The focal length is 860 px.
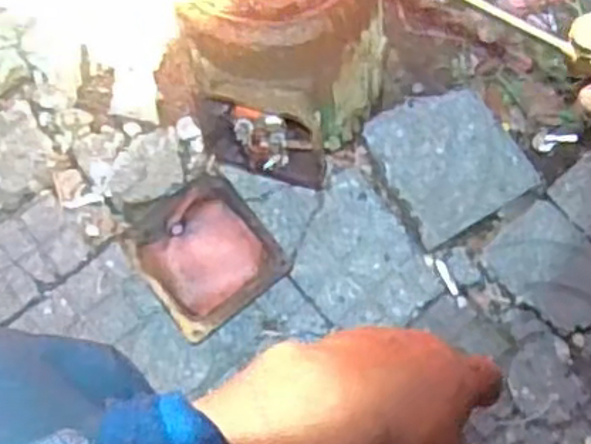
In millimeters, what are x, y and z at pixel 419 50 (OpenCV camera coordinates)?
(135, -186, 912)

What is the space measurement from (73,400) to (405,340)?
166mm

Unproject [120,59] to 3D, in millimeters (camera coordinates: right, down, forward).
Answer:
(-185, -174, 913)

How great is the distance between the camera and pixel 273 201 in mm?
846

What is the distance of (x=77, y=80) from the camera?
2.969 feet

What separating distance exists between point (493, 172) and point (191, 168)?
304 mm

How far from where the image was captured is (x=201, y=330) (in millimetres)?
782

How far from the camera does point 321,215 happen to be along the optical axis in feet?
2.759

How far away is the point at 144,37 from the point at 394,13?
0.271 meters

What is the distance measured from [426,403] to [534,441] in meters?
0.399

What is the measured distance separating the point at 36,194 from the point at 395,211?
1.160ft

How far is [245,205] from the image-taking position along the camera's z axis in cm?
81.3

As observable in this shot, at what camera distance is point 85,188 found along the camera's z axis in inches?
33.82

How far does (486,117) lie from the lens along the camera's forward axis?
0.858 m

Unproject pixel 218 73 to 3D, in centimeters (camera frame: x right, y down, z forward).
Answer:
(-6.5, -12.6, 72.1)

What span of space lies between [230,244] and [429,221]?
0.193m

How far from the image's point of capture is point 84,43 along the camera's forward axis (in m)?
0.924

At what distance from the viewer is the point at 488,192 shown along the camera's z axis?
0.844 m
